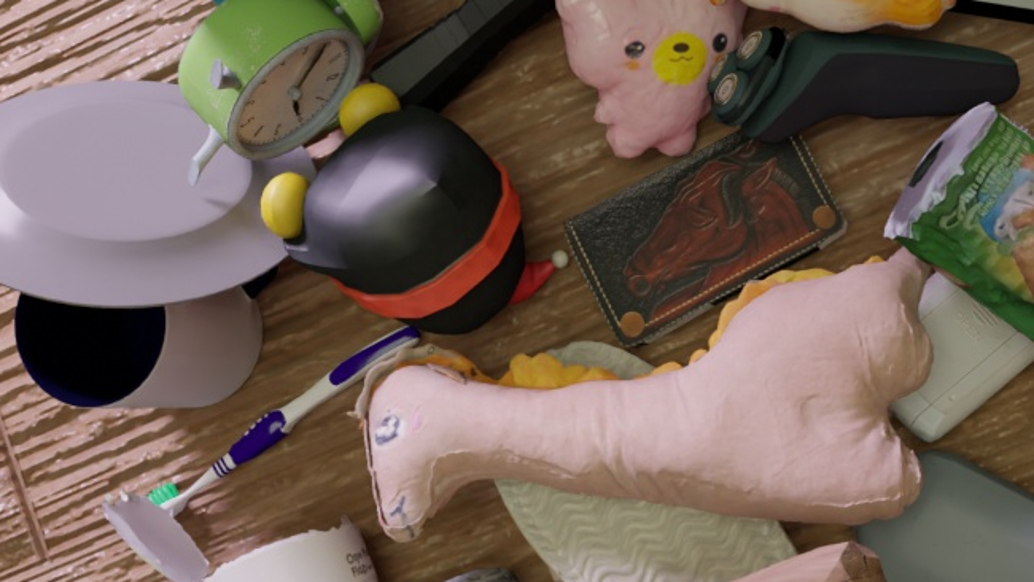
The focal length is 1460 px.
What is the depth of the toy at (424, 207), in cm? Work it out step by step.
Edge pixels: (349, 132), (473, 331)
Physical span ≈ 11.1 cm
Apparent span = √((473 − 349)² + (331 − 132)²) = 234 px
Distance from the camera = focal length × physical span / apparent span = 1460 × 11.1 / 234 = 69.3 cm
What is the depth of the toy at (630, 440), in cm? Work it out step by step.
Edge pixels: (371, 495), (929, 370)
Physical span ≈ 26.0 cm
Apparent span = √((929 − 371)² + (495 − 370)²) = 572 px
Distance from the camera = focal length × physical span / apparent span = 1460 × 26.0 / 572 = 66.4 cm
